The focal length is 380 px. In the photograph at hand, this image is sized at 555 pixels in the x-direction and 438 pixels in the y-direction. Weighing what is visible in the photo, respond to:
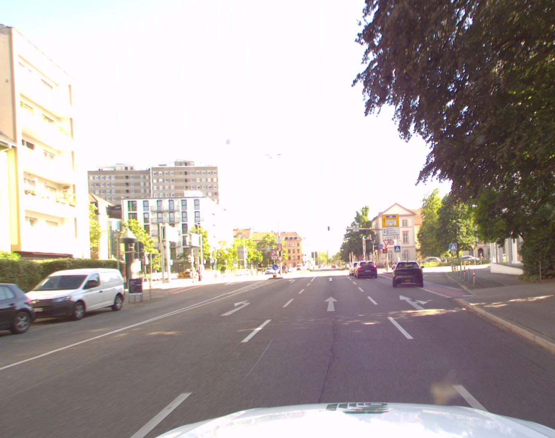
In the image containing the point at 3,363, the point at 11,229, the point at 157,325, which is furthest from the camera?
the point at 11,229

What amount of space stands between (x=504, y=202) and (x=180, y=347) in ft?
48.7

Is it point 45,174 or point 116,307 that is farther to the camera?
point 45,174

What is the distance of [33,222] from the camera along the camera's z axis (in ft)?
108

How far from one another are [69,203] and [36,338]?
26.4 meters

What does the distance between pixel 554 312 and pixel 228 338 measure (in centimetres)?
777

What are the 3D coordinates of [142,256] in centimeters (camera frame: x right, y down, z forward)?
(-696, 209, 2202)

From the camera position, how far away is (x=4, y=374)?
6.70 meters

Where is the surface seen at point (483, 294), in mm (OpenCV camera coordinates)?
(8891, 3161, 14560)

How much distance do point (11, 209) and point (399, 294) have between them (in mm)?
26690

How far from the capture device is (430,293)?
52.3ft

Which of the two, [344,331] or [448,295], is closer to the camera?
[344,331]

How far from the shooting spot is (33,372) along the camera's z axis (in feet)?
21.5

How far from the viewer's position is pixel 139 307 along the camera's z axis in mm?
18995

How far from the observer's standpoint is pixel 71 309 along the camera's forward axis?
14.3m

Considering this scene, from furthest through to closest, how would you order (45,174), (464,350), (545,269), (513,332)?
(45,174), (545,269), (513,332), (464,350)

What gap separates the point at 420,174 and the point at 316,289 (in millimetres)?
10603

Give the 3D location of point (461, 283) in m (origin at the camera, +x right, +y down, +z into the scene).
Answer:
(10.82, 3.65, 20.02)

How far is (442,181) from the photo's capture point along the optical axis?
40.6 feet

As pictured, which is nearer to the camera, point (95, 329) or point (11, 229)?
point (95, 329)

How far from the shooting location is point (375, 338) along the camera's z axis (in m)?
7.11

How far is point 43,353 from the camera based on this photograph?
27.4ft

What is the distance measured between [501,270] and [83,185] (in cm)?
4145
